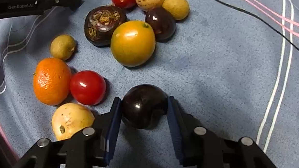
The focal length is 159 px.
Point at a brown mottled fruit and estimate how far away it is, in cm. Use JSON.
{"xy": [104, 25], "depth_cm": 14.7}
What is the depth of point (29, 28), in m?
0.19
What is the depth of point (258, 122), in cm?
10.8
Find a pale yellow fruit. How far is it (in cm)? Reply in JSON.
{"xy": [71, 121], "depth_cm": 10.0}
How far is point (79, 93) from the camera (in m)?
0.12
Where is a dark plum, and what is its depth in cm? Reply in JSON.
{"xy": [144, 110], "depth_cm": 10.7}
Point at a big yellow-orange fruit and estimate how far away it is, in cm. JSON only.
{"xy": [133, 43], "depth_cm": 11.9}
